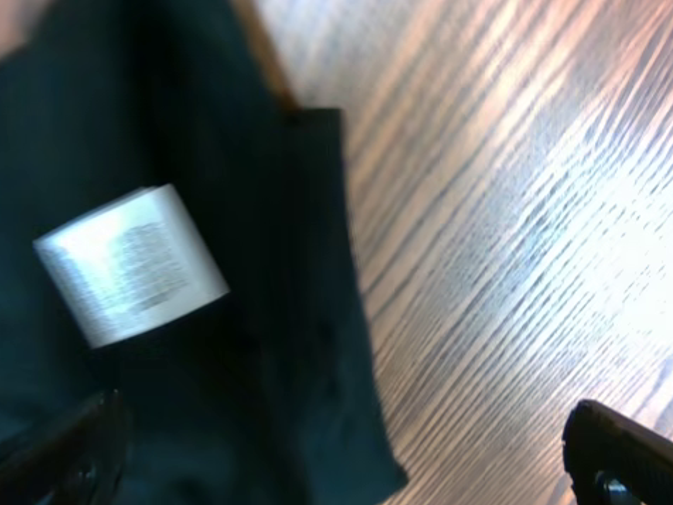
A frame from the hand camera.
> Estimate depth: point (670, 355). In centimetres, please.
19.4
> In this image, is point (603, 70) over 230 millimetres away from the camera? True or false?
False
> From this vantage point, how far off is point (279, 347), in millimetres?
199
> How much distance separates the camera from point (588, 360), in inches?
7.7
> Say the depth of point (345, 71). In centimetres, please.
16.0
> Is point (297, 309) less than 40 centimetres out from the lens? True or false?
True
